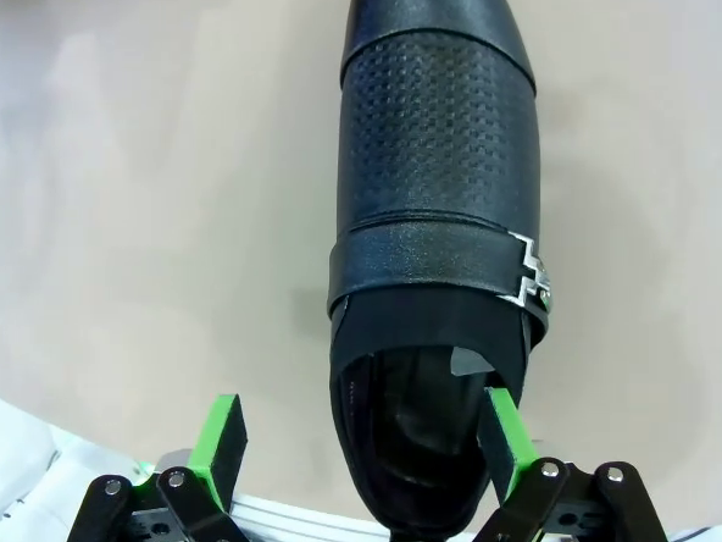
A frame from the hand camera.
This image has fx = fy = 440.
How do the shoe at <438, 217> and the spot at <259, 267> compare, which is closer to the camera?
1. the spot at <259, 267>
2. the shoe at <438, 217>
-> 2. the shoe at <438, 217>
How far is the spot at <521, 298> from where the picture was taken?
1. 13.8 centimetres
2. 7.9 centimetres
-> 1. 13.8 centimetres
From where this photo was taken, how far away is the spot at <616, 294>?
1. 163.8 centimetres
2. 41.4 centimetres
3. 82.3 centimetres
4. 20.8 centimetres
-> 4. 20.8 centimetres
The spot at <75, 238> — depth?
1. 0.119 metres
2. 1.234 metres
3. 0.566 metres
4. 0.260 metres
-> 4. 0.260 metres
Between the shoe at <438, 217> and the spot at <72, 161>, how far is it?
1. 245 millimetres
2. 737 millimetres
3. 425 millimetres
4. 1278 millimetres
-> 1. 245 millimetres
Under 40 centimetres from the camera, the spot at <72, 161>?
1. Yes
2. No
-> 1. Yes
